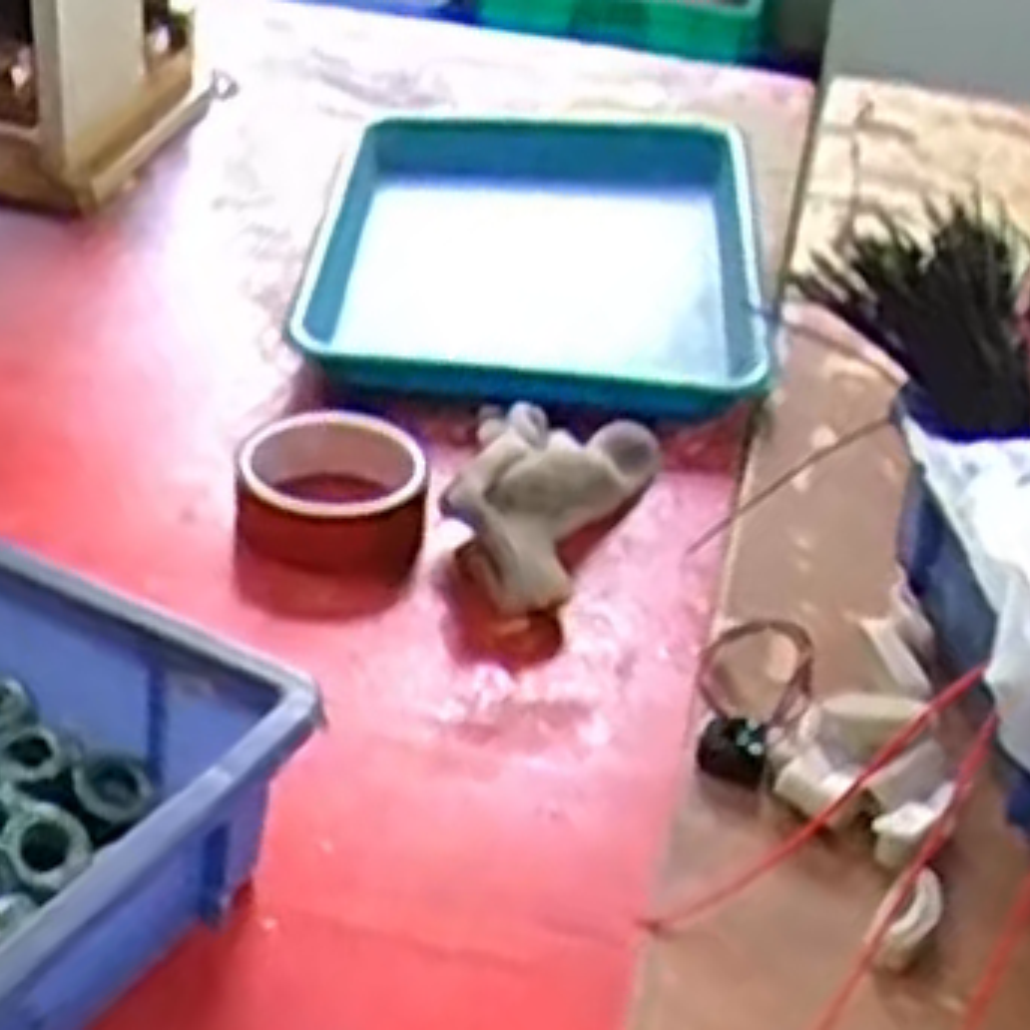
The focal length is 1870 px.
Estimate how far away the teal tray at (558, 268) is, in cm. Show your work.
Opposite edges: (286, 314), (771, 326)
True size ≈ 27.8 cm
Size in the image = √((771 - 286)² + (326 - 314)²) = 485 px
Depth = focal length · true size / size in the image = 1870 · 27.8 / 485 = 107.2 cm
